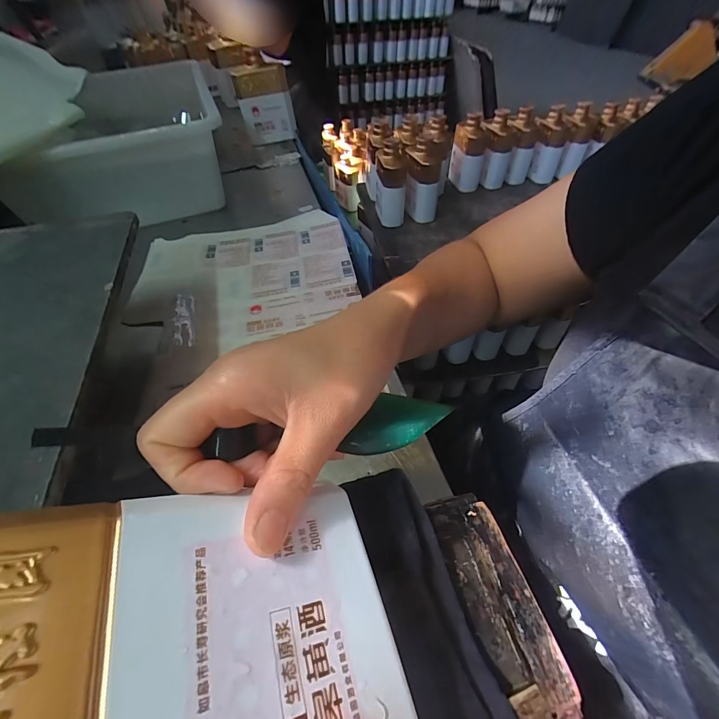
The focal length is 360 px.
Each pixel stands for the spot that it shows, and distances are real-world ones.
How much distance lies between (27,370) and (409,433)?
270 mm

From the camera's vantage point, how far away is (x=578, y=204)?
249 mm

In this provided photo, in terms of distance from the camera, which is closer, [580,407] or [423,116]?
[580,407]

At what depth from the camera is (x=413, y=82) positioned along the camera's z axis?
80.64 inches

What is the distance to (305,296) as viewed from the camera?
1.532ft

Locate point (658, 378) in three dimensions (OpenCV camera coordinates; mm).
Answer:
(153, 10, 183)

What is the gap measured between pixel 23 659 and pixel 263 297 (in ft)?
1.372

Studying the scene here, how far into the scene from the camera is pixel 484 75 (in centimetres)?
167.4

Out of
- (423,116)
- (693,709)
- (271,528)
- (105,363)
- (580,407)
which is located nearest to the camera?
(271,528)

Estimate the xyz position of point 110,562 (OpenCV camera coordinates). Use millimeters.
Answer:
(-76, 62, 109)

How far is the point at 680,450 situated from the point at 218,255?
0.555 m

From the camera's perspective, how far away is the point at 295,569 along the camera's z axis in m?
0.133

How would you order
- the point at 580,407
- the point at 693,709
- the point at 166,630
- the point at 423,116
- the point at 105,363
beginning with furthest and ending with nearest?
1. the point at 423,116
2. the point at 105,363
3. the point at 580,407
4. the point at 693,709
5. the point at 166,630

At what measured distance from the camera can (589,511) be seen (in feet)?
0.667

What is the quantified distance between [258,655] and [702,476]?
19.8cm

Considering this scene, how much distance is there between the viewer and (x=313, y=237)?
21.85 inches

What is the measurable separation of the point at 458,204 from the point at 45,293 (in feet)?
2.889

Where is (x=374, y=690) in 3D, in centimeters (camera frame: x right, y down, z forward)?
(0.5, 11.1, 11.9)

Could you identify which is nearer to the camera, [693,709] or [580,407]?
[693,709]

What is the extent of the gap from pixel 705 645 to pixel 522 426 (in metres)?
0.135

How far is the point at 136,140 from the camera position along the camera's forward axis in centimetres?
49.5

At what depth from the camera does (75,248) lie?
34.8 centimetres

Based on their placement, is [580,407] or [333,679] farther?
[580,407]
